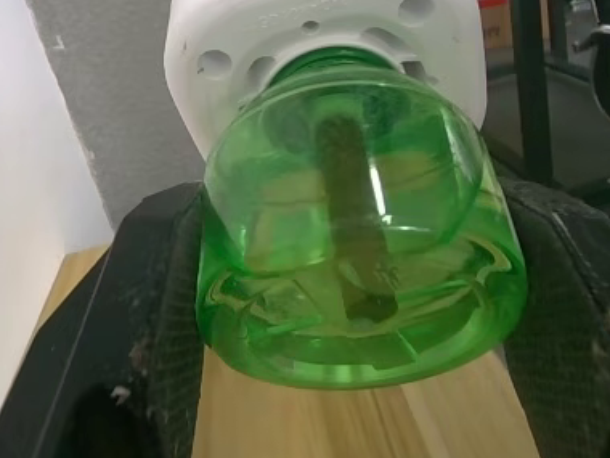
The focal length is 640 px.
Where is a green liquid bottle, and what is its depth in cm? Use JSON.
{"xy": [361, 264], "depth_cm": 7.5}
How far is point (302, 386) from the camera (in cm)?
8.7
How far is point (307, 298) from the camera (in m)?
0.078
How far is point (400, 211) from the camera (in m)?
0.075
